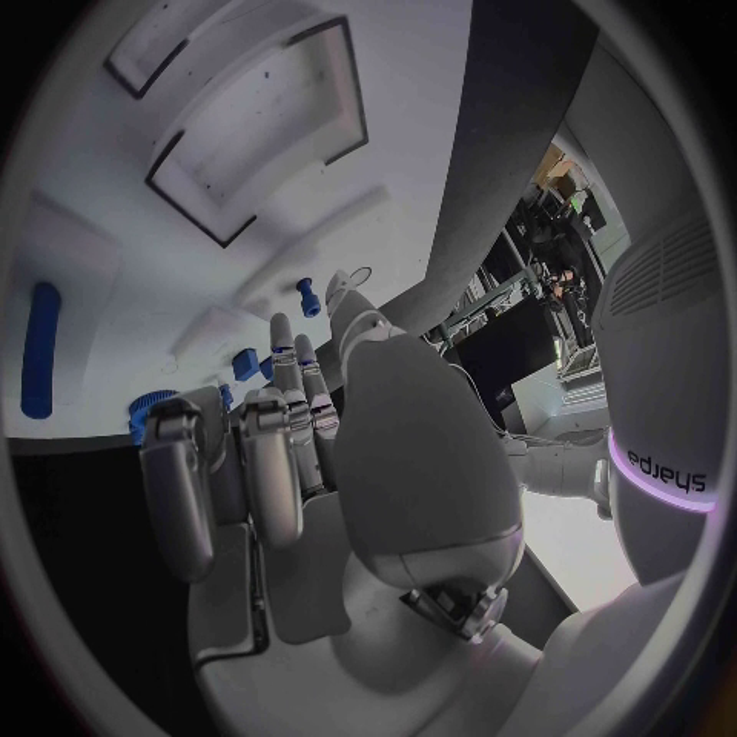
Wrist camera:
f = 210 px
Query: is the surface at (508, 246) closer than 58 centimeters to the camera
Result: No.
Query: Tell me the distance from the viewpoint to the surface at (369, 169).
Result: 9.1 centimeters.
Query: Calculate the distance from the surface at (247, 337) to the surface at (536, 341).
Result: 145.3 centimeters.
Query: Range to the surface at (461, 223)?
Result: 19.1 centimeters.
Query: I want to know how far the surface at (536, 341) is from the camera.
Result: 100.9 centimeters.
Query: Please report the distance between the lens and the surface at (389, 252).
Result: 16.7 centimeters.
Query: Report the depth value at the surface at (247, 337).
Result: 15.7 centimeters.
